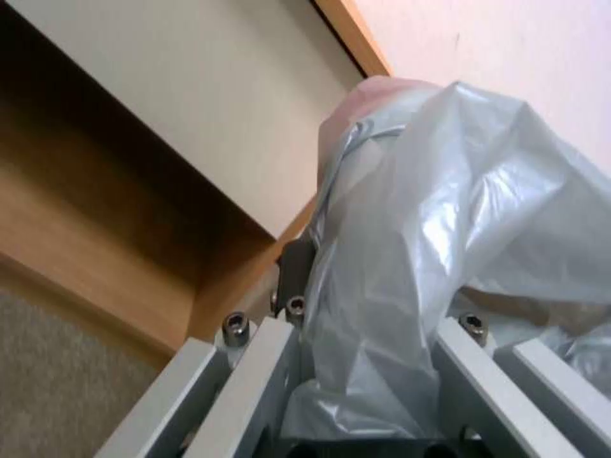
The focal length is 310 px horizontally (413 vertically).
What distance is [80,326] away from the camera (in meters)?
0.406

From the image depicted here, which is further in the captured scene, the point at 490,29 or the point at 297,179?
the point at 490,29

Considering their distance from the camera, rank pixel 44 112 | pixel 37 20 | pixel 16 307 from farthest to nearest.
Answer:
pixel 44 112, pixel 16 307, pixel 37 20

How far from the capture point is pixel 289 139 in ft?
0.836

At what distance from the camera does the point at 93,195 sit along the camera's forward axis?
17.13 inches

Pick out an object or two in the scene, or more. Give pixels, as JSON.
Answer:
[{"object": "garbage bag", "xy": [445, 229]}]

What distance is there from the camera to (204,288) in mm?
458

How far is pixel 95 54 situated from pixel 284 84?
13.6 cm

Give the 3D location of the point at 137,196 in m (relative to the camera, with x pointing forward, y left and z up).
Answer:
(0.490, 0.267, 0.040)

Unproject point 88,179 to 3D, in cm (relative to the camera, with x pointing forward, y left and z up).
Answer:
(44.0, 31.1, 5.5)

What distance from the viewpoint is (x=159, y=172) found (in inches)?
21.47

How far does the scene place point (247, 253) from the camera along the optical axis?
372 millimetres

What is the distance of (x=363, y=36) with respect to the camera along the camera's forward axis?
20.2cm

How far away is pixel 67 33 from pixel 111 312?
26.1 centimetres

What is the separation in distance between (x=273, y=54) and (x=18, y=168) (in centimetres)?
36.9

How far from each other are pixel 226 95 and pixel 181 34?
0.140 feet

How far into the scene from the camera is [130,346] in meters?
0.424

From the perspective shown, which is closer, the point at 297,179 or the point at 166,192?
the point at 297,179
